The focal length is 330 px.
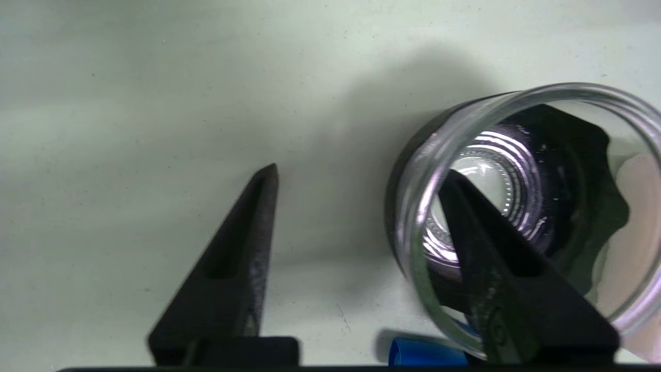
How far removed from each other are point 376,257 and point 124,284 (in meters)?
0.101

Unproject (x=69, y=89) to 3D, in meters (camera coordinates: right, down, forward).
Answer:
(-0.093, -0.035, 0.117)

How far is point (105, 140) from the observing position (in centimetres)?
12.1

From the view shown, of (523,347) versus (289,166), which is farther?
(289,166)

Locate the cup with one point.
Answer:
[419, 171]

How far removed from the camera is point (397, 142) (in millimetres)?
128

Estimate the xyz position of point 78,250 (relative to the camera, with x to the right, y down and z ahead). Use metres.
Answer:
(-0.098, 0.024, 0.128)

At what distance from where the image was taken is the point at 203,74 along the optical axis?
11.9 centimetres

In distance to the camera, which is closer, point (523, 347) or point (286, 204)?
point (523, 347)

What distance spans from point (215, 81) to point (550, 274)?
0.392ft

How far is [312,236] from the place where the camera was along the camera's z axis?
5.22 inches

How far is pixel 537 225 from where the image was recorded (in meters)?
0.138

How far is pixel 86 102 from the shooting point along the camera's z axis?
0.389 feet

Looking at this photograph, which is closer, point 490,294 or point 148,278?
point 490,294

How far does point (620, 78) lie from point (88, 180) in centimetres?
20.8

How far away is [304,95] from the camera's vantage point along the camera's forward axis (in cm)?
12.3

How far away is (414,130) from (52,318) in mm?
162

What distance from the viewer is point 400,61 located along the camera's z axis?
123 mm
